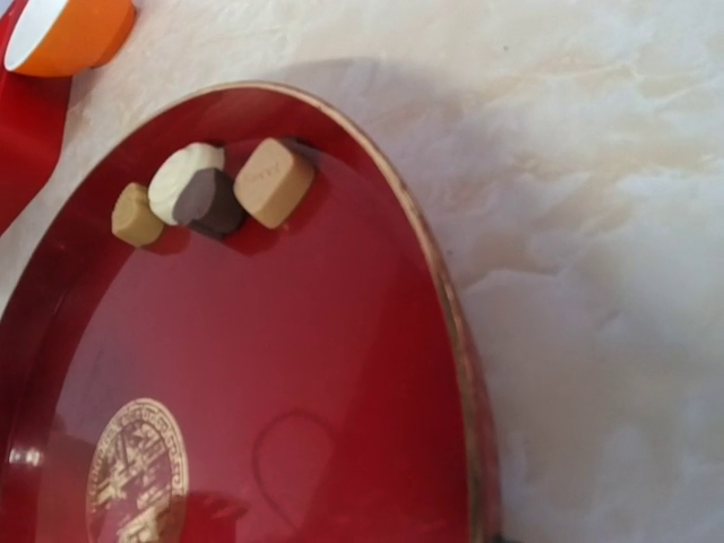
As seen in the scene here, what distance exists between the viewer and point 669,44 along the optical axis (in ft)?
0.445

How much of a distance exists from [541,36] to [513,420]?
0.112 metres

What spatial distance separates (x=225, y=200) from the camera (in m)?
0.198

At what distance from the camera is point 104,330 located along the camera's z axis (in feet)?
0.819

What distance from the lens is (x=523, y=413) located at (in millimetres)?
129

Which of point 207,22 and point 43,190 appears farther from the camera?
point 43,190

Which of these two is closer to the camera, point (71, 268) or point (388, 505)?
point (388, 505)

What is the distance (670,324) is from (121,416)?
0.196 metres

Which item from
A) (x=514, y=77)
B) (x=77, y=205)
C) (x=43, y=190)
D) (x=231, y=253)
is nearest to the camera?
(x=514, y=77)

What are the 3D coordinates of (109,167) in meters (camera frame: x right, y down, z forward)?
(-0.113, -0.048, 0.250)

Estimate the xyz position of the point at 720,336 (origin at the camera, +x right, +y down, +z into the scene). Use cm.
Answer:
(7.6, 1.4, 10.8)

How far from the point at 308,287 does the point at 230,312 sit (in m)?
0.036

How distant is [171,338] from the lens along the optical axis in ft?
0.699

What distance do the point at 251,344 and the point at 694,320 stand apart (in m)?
0.128

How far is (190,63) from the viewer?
29.2 centimetres

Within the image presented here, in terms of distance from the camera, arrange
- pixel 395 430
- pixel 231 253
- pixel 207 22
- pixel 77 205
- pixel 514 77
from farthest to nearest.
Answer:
pixel 207 22 → pixel 77 205 → pixel 231 253 → pixel 514 77 → pixel 395 430

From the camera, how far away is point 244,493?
163 millimetres

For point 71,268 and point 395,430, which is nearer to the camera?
point 395,430

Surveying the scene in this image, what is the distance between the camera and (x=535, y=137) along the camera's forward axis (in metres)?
0.152

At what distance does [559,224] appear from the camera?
0.139m

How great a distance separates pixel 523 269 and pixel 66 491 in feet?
0.690

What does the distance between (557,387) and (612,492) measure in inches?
1.04

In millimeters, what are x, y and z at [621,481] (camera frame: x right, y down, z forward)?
(56, 44, 111)
